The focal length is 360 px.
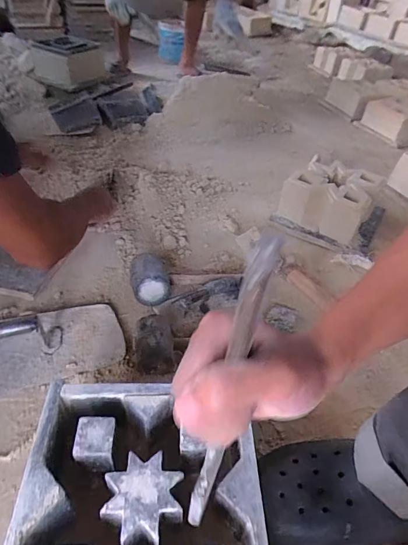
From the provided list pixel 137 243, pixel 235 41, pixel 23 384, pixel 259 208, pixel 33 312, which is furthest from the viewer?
pixel 235 41

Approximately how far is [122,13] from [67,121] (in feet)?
1.34

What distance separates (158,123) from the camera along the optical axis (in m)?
1.26

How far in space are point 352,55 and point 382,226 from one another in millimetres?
1988

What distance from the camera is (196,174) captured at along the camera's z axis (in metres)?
1.11

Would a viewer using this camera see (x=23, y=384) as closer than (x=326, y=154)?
Yes

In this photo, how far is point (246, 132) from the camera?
1358 millimetres

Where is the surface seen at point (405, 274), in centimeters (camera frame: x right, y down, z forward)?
(15.9, 0.2, 28.9)

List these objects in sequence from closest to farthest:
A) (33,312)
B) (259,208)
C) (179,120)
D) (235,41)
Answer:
(33,312), (259,208), (179,120), (235,41)

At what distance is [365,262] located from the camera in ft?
2.86

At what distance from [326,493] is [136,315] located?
1.325ft

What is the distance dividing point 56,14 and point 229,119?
1.05 m

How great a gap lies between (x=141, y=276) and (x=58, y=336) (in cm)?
17.2

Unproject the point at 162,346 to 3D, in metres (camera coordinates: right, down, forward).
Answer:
(-0.064, 0.113, 0.559)

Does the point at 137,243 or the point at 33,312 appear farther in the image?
the point at 137,243

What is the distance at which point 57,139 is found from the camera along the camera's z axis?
1.12 metres

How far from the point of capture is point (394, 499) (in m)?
0.35

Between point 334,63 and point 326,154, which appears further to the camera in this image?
point 334,63

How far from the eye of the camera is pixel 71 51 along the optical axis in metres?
1.35

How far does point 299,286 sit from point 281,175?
1.827 ft

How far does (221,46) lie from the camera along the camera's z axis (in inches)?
90.51

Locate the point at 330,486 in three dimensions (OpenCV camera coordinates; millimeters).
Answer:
(143, 241, 410)

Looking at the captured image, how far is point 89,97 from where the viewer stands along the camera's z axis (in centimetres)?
120.0
